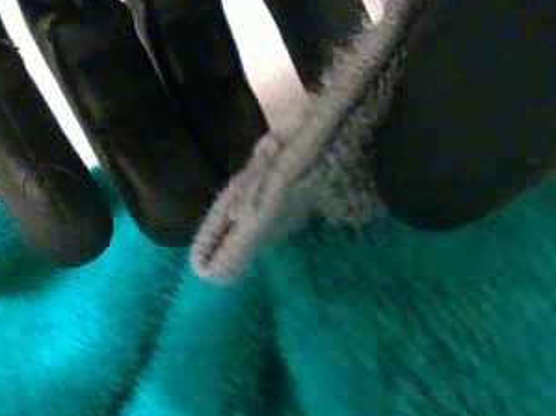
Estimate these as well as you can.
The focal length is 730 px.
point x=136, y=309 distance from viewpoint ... 181 millimeters
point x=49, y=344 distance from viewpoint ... 175 millimeters
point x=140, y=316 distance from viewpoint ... 180 millimeters
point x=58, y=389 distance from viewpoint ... 160 millimeters
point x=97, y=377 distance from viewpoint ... 164 millimeters
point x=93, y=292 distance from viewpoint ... 189 millimeters
